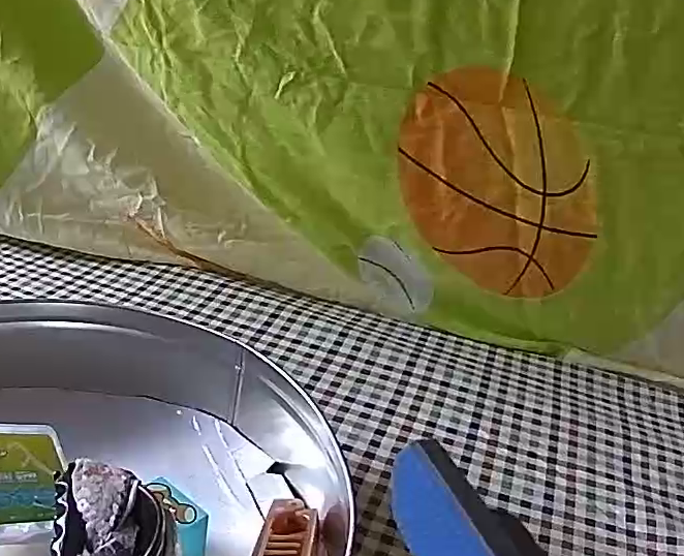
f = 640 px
> How far into the scene is the spot at [497, 223], counting from the camera in inches?
17.5
> For the spot at [160, 220] and the round metal tin at [61, 332], which is farther from the camera?
spot at [160, 220]
> In this picture, how far from the camera is the spot at [33, 247] in inches?
21.3
> Is the separation between the spot at [263, 500] and the camera under 22 inches? Yes or no?
yes
> Not the pixel distance, the real one: how far is the round metal tin at [61, 332] from the spot at [263, 500] in inches?
5.8
> Checking: how far is the spot at [368, 214] from my camera right now in inches?
18.5
> The spot at [302, 352] and the spot at [180, 335]: which of them is farther from the lens?
spot at [302, 352]
> How far is the spot at [33, 247] from the spot at [160, 220] in inches?
5.4
